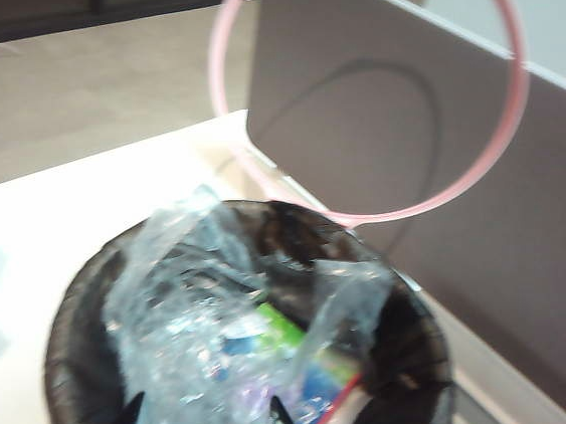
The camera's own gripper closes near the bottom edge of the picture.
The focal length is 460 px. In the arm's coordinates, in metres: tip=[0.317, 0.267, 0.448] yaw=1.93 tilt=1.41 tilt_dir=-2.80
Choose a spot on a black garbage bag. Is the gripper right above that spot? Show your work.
Black garbage bag: pixel (74, 331)
Where the gripper would land: below the picture
Error right in the picture: about -0.085 m
Error up in the picture: about 0.118 m
Picture right, in the arm's axes = (cos(yaw), sin(yaw)) = (cos(1.93), sin(1.93)) = (-0.352, 0.936)
Picture up, in the arm's axes = (-sin(yaw), cos(yaw)) = (-0.936, -0.352)
Move = error right * picture right + error up * picture up = -0.085 * (-0.352, 0.936) + 0.118 * (-0.936, -0.352) = (-0.081, -0.121) m
Goal = tip + move = (0.317, 0.267) + (-0.081, -0.121) = (0.236, 0.146) m
Length of the move = sqrt((-0.081)^2 + (-0.121)^2) = 0.146 m
Lined up (within 0.02 m)? 0.146 >= 0.02, so no
